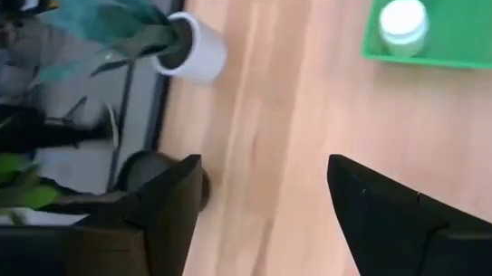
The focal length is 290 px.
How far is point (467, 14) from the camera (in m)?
0.304
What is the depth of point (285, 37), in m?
0.418
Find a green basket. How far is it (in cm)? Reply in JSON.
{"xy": [470, 4], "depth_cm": 30.4}
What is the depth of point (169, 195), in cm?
7.2
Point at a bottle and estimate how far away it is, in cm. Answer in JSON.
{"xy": [404, 23], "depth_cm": 27.3}
